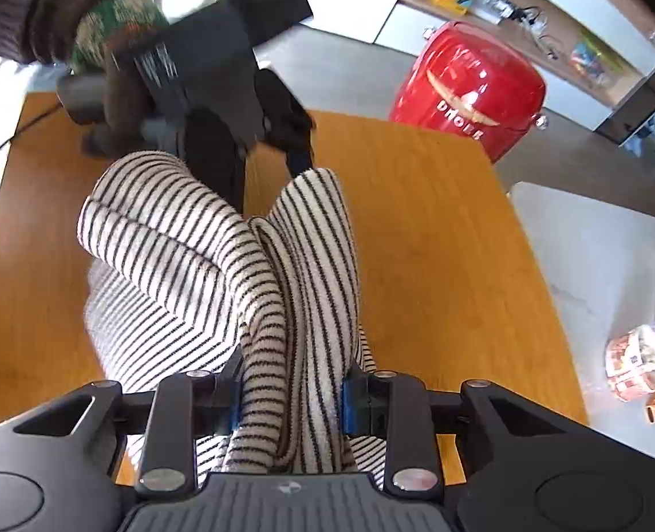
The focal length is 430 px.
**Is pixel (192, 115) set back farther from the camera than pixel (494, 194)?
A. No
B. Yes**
A

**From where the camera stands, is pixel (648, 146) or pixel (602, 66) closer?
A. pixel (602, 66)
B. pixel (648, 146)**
A

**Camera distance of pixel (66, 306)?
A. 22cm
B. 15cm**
A

